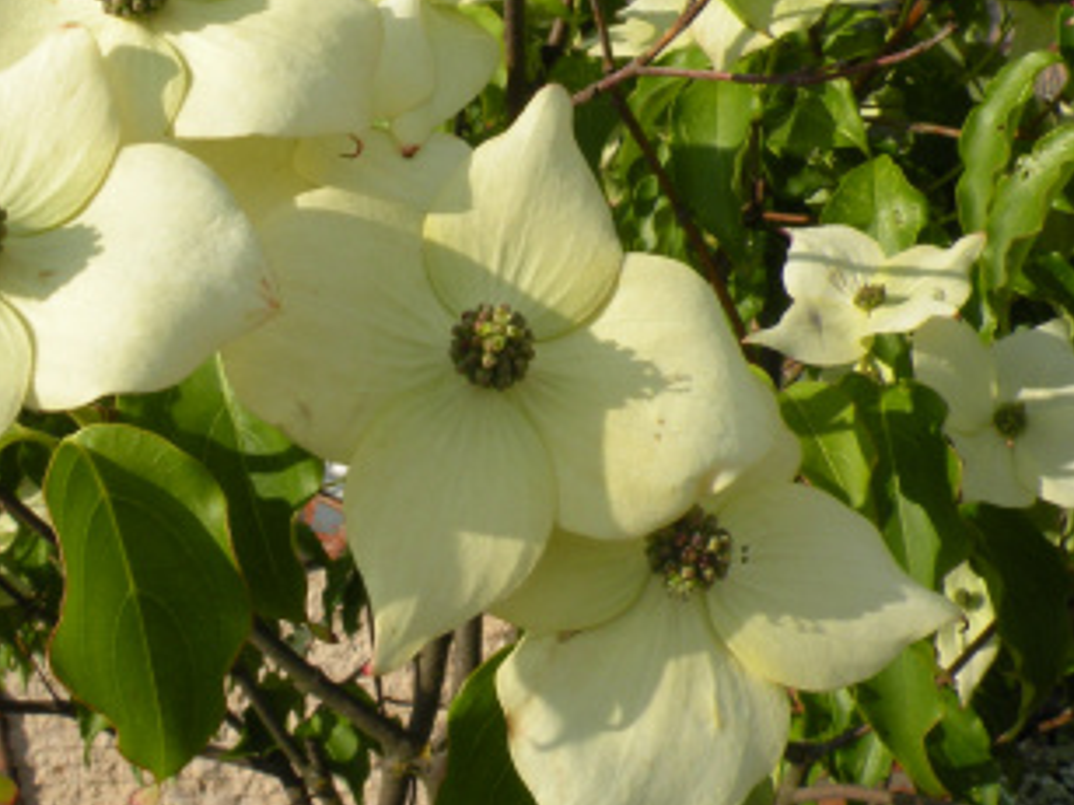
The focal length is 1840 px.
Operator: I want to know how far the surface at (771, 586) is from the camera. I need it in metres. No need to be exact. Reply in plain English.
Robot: The surface at (771, 586) is at a depth of 0.38 m.
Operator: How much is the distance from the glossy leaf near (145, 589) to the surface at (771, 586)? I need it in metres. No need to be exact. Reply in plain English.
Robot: The direct distance between the glossy leaf near (145, 589) and the surface at (771, 586) works out to 0.13 m.
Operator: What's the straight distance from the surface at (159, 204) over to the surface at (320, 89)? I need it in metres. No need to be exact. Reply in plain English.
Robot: The vector from the surface at (159, 204) to the surface at (320, 89) has a length of 0.05 m.
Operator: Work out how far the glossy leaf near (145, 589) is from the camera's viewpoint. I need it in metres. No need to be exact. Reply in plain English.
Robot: Along the camera's viewing axis, the glossy leaf near (145, 589) is 0.37 m out.
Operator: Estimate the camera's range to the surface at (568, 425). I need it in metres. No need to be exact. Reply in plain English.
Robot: Along the camera's viewing axis, the surface at (568, 425) is 0.37 m out.
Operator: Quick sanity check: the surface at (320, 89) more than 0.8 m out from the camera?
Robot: nope
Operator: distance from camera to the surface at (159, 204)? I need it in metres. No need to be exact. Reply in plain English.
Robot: The depth at the surface at (159, 204) is 0.34 m.
